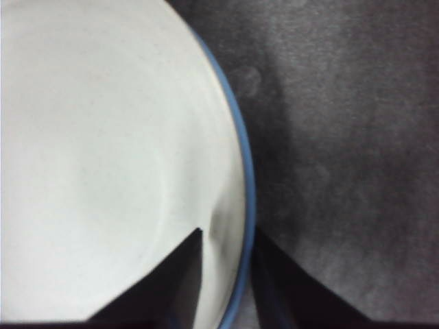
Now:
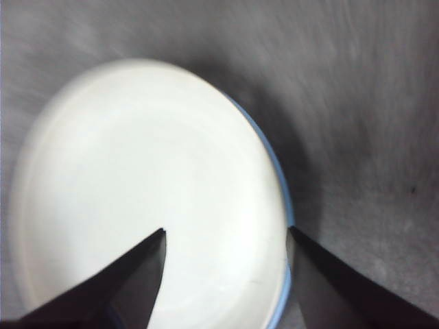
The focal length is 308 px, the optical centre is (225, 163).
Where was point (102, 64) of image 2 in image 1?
out of view
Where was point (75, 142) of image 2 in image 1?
out of view
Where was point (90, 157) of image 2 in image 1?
out of view
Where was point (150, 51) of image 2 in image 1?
out of view
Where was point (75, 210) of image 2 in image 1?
out of view
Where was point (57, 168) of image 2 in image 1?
out of view
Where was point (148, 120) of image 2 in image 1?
out of view
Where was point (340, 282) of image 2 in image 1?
on the gripper
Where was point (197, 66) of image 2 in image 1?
out of view
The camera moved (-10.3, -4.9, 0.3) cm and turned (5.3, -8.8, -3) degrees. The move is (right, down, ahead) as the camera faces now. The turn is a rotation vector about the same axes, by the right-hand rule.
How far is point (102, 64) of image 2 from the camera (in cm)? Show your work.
Match in image 1: out of view, so can't triangulate
Depth by eye ≈ 27.7 cm
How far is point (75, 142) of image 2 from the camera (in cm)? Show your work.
Match in image 1: out of view, so can't triangulate
Depth by eye ≈ 25.1 cm
